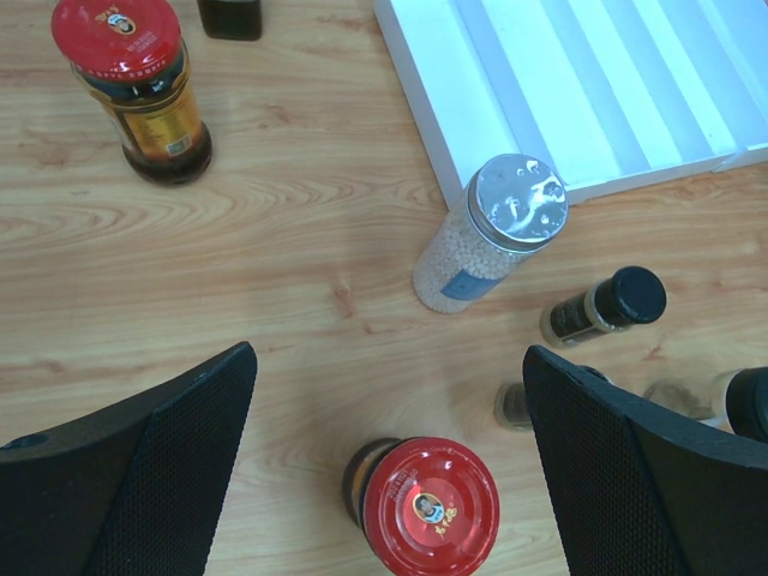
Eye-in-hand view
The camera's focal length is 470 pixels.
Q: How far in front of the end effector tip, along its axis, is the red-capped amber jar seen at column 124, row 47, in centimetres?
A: 18.9
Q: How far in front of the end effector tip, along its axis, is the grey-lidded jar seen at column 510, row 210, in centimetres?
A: 12.1
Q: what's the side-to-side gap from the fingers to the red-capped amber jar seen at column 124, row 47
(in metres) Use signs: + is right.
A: -0.149
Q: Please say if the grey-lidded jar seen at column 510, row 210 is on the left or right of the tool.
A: right
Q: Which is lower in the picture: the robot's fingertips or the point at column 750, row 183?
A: the robot's fingertips
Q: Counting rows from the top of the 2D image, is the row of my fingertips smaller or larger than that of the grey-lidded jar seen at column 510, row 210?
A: larger
